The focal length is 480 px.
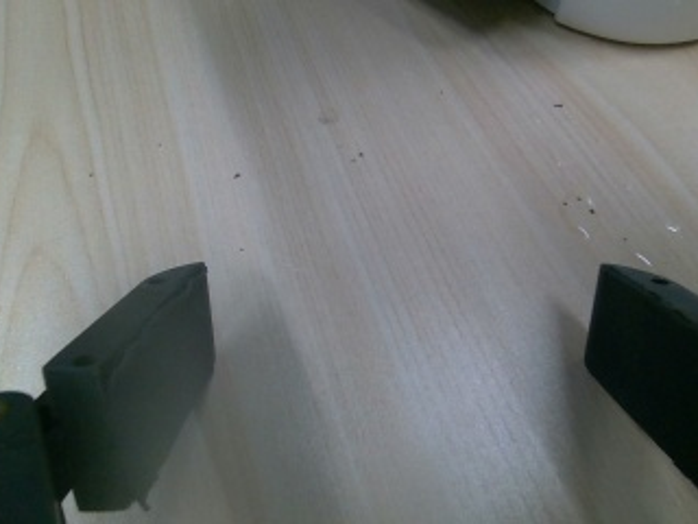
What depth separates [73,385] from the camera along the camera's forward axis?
0.189 feet

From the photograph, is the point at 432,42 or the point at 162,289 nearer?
the point at 162,289

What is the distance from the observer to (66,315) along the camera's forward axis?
0.356ft

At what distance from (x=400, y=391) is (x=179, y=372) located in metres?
0.04

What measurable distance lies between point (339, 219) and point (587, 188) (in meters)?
0.07

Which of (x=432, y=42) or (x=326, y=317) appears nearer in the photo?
(x=326, y=317)

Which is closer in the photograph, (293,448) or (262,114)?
(293,448)

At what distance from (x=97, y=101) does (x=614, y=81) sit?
0.15 meters

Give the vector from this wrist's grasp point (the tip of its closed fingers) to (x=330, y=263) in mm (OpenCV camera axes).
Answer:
(-16, -6, 1)

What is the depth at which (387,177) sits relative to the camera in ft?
0.41

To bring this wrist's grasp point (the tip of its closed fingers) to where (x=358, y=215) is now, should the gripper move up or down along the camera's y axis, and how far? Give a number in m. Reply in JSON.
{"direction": "up", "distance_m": 0.018}

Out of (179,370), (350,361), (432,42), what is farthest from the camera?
(432,42)

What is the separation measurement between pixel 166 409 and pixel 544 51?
5.78 inches

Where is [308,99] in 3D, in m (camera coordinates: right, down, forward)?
(-0.012, -0.048, 0.140)

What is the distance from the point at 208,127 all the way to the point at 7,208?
0.181 feet

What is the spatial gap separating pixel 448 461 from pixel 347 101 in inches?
3.94

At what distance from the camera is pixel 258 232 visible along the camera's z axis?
0.386ft

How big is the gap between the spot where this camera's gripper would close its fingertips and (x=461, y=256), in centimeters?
1.7

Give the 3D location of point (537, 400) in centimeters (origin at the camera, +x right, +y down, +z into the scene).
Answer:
(3.9, 2.8, 9.6)

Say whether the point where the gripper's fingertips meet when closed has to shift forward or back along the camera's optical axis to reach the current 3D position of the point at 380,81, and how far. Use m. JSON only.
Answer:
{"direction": "forward", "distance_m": 0.031}

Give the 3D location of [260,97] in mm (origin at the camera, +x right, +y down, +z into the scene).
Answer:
(-26, -49, 141)

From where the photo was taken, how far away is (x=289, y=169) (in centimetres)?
12.7

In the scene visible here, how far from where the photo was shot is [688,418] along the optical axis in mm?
66

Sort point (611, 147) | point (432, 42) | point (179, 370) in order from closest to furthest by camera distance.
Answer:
point (179, 370)
point (611, 147)
point (432, 42)

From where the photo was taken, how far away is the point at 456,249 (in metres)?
0.11

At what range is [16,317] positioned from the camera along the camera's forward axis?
0.355ft

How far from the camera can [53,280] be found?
0.370 feet
